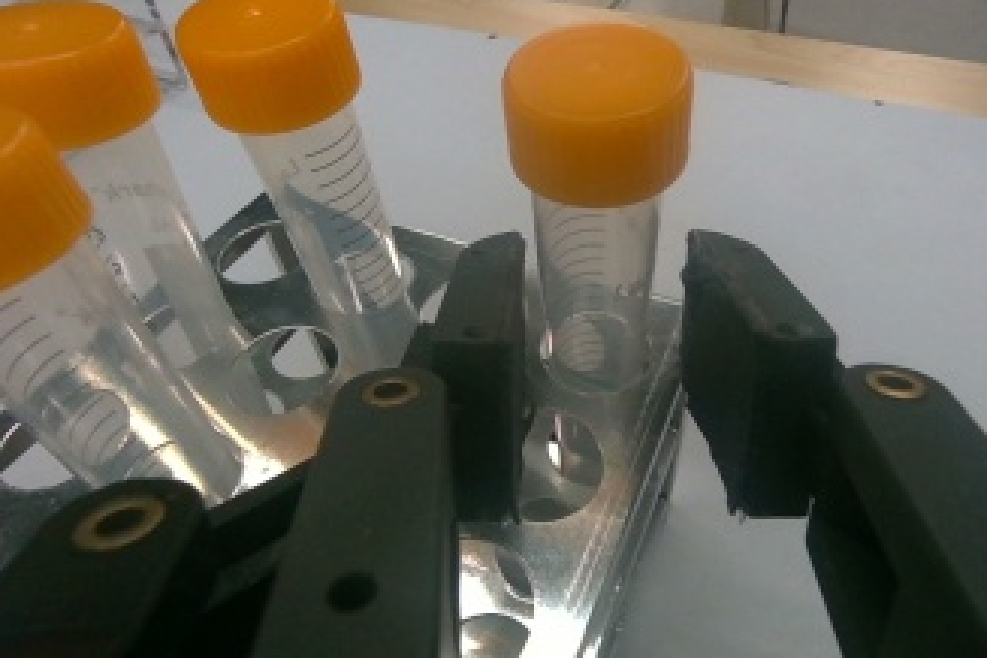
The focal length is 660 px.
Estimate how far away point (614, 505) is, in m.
0.093
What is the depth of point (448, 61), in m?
0.342
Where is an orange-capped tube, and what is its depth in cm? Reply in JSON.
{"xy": [596, 86], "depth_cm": 6.8}
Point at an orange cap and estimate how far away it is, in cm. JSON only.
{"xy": [264, 34], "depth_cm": 7.9}
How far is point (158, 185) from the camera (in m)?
0.096
